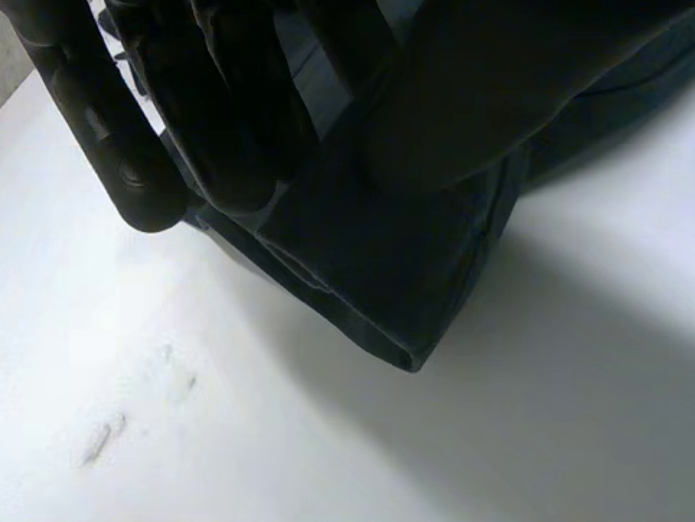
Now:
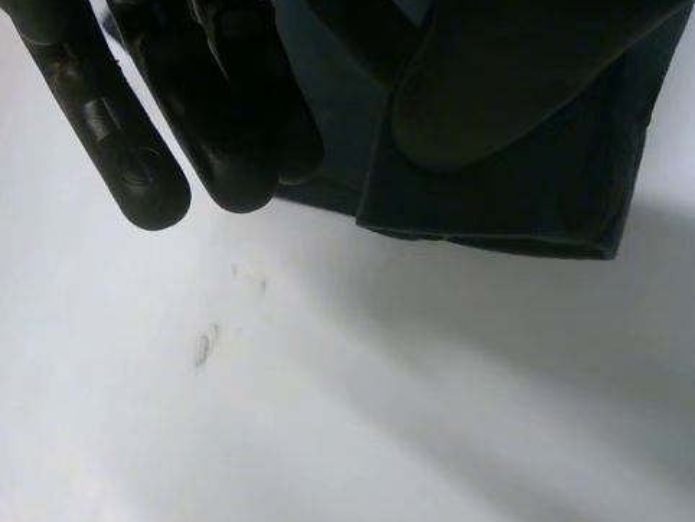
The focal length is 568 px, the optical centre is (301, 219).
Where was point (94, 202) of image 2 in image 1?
[65, 232]
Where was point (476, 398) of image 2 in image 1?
out of view
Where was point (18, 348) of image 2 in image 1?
out of view
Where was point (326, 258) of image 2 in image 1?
[272, 371]
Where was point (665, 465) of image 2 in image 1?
out of view
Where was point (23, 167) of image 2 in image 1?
[21, 180]
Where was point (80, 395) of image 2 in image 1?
out of view
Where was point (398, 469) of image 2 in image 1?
out of view
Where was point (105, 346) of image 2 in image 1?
[9, 400]
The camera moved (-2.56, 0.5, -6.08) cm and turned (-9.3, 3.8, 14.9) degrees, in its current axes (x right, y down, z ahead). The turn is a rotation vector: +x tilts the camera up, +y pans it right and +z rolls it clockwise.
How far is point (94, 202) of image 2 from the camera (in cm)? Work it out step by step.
Match in image 1: (65, 232)
Lens distortion: small
With the camera's turn undone = (65, 232) rotated by (9.3, -3.8, -14.9) degrees = (19, 207)
Disparity in x = 19 - 94 = -75 px
Pixels from centre = 19 - 301 = -282 px
Depth = (focal length × move right - pixels from centre × move ahead) / disparity = (568 × (-2.56) - (-282) × (-6.08)) / (-75) = (-1454.08 - 1714.56) / (-75) = -3168.64 / (-75) = 42.2 cm
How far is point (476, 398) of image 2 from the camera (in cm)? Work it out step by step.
Match in image 1: out of view, so can't triangulate
Estimated depth ≈ 20.5 cm
